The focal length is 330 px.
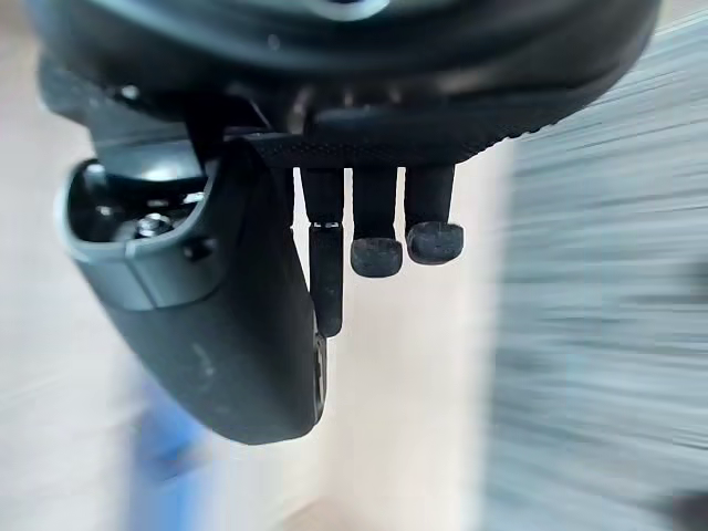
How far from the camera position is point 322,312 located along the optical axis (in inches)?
5.33

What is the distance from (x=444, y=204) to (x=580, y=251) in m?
0.52

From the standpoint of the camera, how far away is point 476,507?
0.60 metres

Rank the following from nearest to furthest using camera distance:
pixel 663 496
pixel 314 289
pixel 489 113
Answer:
1. pixel 489 113
2. pixel 314 289
3. pixel 663 496

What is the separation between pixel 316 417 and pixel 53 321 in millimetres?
516

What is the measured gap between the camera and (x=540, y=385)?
1.833 feet

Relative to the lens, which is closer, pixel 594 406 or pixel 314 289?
pixel 314 289

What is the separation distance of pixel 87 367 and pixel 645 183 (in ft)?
2.75

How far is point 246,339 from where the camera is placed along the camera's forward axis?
6.1 centimetres

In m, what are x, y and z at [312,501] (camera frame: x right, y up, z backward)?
(-0.103, -0.512, -0.731)

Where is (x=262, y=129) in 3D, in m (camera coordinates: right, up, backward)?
(-0.017, 0.025, -0.060)

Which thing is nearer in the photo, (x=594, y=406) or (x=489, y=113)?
(x=489, y=113)

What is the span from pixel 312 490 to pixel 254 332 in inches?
32.67

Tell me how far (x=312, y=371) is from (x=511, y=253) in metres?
0.59

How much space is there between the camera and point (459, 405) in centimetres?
60.6

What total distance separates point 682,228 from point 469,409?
1.381 ft

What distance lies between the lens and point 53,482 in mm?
437

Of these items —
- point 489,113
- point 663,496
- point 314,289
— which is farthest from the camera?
point 663,496

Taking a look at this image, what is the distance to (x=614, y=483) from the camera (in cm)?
48.2

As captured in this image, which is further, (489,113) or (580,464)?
(580,464)

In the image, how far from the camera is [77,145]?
0.47 metres

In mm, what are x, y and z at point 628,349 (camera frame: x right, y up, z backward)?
(390, -117, -482)

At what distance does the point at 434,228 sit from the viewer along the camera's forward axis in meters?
0.12
